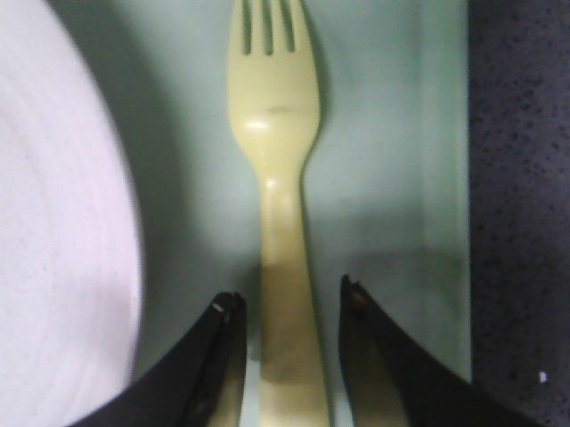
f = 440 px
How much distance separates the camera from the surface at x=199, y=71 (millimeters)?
roughly 131mm
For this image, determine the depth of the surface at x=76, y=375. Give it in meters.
roughly 0.131m
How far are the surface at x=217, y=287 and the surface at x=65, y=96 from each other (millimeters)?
roughly 68mm
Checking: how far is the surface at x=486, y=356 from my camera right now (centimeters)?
roughly 13.2cm
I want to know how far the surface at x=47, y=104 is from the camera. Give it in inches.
roughly 4.8in
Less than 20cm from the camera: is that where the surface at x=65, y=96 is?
yes
